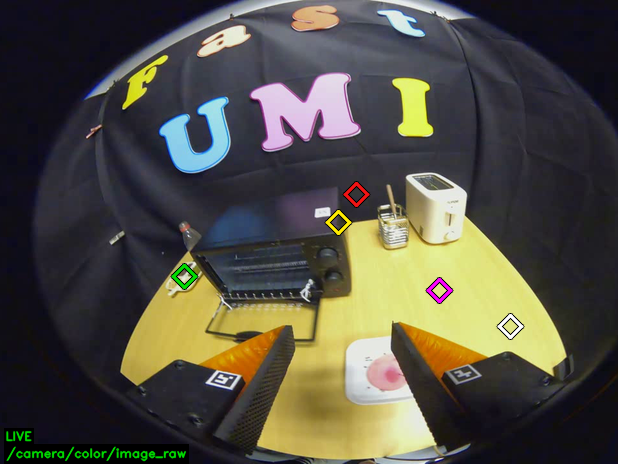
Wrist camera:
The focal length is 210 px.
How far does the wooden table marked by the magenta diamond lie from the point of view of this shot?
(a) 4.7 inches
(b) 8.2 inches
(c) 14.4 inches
c
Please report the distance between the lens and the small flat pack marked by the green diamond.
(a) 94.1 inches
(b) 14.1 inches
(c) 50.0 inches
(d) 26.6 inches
d
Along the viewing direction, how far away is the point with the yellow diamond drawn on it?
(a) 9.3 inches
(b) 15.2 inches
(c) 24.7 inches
b
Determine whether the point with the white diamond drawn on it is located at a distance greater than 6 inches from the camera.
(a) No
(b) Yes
b
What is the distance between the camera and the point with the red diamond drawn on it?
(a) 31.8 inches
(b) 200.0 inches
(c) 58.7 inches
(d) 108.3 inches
a
